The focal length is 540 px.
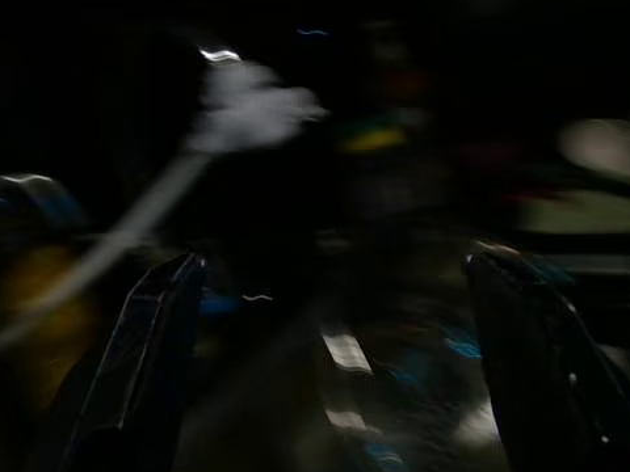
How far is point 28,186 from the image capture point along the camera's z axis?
335 mm

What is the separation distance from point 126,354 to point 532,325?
2.34 inches

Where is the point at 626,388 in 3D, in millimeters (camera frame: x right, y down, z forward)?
(40, 19, 71)

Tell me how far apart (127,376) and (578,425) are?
5.8 cm

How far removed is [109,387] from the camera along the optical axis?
0.226 ft

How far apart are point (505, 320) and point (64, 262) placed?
0.42 m

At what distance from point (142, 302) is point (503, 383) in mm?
63

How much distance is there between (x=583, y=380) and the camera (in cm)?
7.2

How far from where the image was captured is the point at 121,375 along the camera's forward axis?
0.07 meters

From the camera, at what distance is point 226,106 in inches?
14.59

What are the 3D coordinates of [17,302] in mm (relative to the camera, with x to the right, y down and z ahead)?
(-235, 52, 418)

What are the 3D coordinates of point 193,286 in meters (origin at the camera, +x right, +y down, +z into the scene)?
(-0.021, 0.009, 0.092)

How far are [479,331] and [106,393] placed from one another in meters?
0.07

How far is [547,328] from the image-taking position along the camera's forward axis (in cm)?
7.9

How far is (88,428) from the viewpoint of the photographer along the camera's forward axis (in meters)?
0.07

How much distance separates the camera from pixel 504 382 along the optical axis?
95 mm

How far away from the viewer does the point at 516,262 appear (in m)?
0.10
